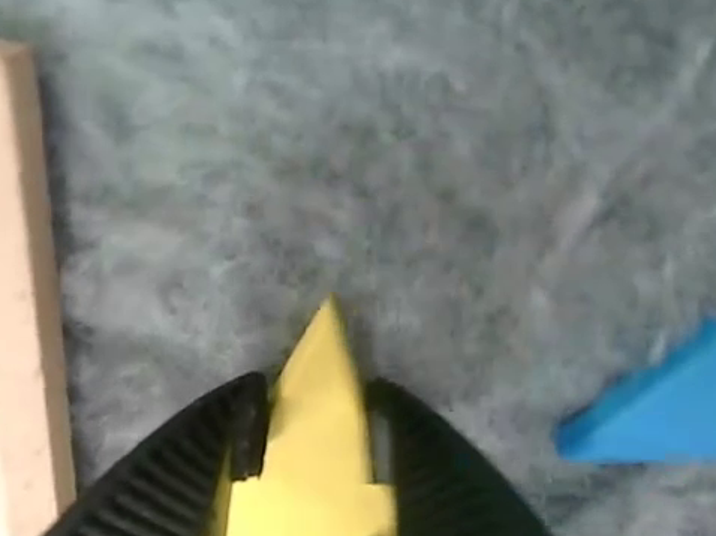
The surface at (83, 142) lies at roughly 10.5 centimeters from the camera.
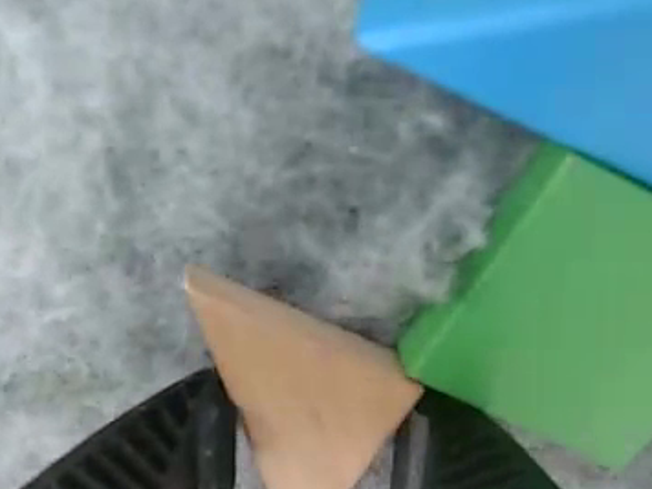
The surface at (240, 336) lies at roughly 11.9 centimeters from the camera.
